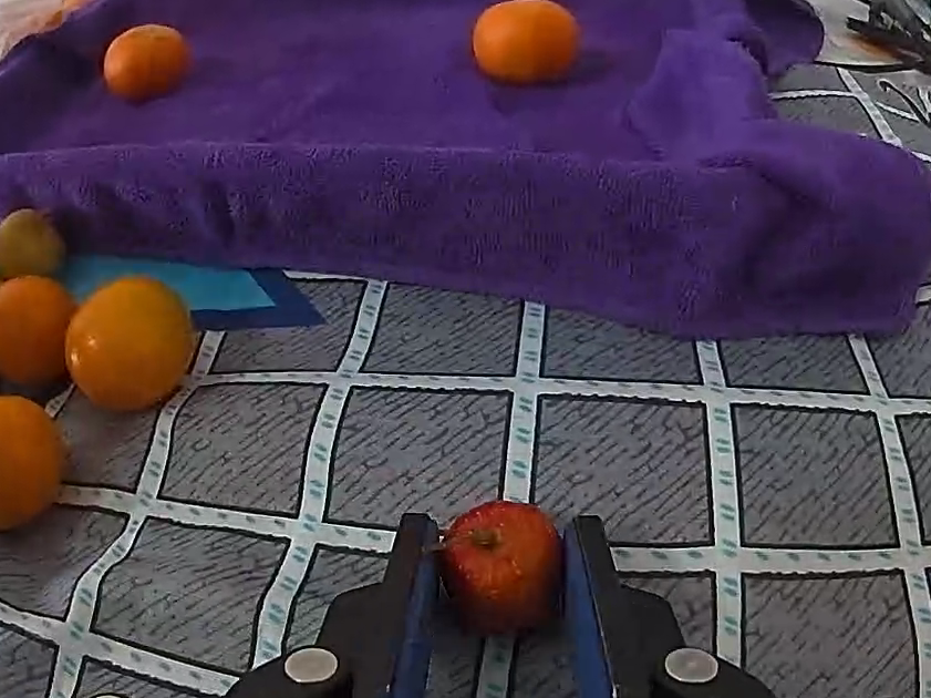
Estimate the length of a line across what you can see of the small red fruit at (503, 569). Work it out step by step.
Real span: about 2.4 cm
Endpoints: (490, 502), (516, 634)
Span in pixels = sqrt((516 - 490)^2 + (634 - 502)^2) = 135 px
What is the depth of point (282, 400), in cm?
15.3
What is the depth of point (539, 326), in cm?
16.7
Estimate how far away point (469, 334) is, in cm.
16.8
